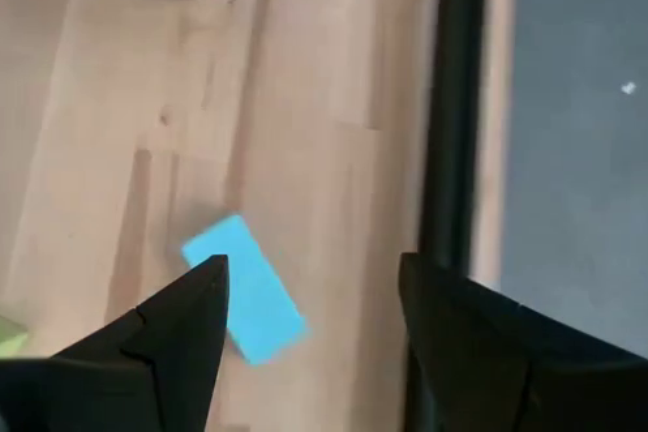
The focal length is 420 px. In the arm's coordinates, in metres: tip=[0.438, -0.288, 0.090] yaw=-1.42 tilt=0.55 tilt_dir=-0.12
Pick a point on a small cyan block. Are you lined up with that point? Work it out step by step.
Small cyan block: pixel (244, 293)
Going straight down, the gripper lands at: (275, 269)
Error right in the image ≈ -0.014 m
Error up in the image ≈ -0.010 m
Image right, in the arm's axes = (cos(yaw), sin(yaw)) = (cos(-1.42), sin(-1.42)) = (0.150, -0.989)
Image up, in the arm's axes = (-sin(yaw), cos(yaw)) = (0.989, 0.150)
Move = error right × image right + error up × image up = -0.014 × (0.150, -0.989) + (-0.010) × (0.989, 0.150) = (-0.012, 0.012) m
Target = tip + move = (0.438, -0.288) + (-0.012, 0.012) = (0.426, -0.276) m
Length of the move = √((-0.012)² + 0.012²) = 0.017 m
Lined up (within 0.02 m)? 0.017 < 0.02, so yes
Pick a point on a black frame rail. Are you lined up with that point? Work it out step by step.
Black frame rail: pixel (456, 118)
Going straight down, the gripper lands at: (275, 269)
Error right in the image ≈ 0.091 m
Error up in the image ≈ 0.075 m
Image right, in the arm's axes = (cos(yaw), sin(yaw)) = (cos(-1.42), sin(-1.42)) = (0.150, -0.989)
Image up, in the arm's axes = (-sin(yaw), cos(yaw)) = (0.989, 0.150)
Move = error right × image right + error up × image up = 0.091 × (0.150, -0.989) + 0.075 × (0.989, 0.150) = (0.088, -0.079) m
Target = tip + move = (0.438, -0.288) + (0.088, -0.079) = (0.526, -0.367) m
Length of the move = √(0.088² + (-0.079)²) = 0.118 m
Lined up (within 0.02 m)? 0.118 ≥ 0.02, so no
